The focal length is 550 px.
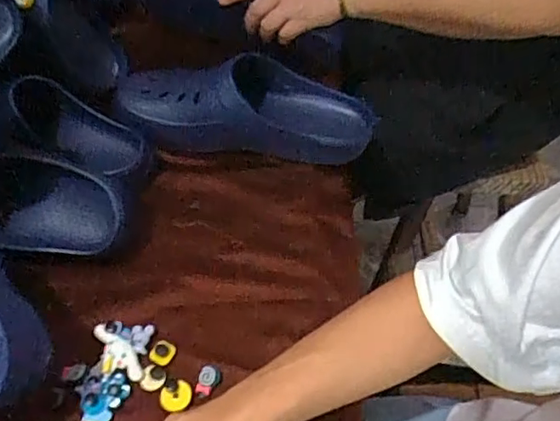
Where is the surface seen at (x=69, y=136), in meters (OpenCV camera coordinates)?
(-0.233, -0.081, 0.598)

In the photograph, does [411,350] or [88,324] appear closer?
[411,350]

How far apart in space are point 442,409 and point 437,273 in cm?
25.9

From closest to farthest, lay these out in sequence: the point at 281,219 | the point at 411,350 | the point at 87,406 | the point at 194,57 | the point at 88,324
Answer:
1. the point at 411,350
2. the point at 87,406
3. the point at 88,324
4. the point at 281,219
5. the point at 194,57

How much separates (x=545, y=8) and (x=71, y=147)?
50.1cm

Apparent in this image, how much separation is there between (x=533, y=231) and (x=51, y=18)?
1.822 feet

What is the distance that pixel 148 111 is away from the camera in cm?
61.9

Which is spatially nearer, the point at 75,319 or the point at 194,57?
the point at 75,319

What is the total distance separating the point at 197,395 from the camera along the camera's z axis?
459mm

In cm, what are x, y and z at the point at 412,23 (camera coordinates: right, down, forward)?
(14.8, -20.9, 61.9)

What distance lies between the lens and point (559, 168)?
1716mm

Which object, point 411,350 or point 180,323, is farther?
point 180,323

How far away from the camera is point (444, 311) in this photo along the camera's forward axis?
380 millimetres

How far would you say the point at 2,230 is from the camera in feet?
1.670

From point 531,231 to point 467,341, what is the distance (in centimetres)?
9.8

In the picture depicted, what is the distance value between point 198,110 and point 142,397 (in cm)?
30.2

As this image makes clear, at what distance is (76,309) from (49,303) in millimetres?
24

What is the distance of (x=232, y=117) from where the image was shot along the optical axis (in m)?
0.595

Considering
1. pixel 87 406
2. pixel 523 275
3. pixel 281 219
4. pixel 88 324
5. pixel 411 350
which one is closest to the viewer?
pixel 523 275

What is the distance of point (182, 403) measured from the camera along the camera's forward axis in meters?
0.449

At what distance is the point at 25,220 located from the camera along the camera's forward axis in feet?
1.705

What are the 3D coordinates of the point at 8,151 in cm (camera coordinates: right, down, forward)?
(-25.7, -5.6, 50.9)

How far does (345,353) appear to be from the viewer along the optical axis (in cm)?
37.9
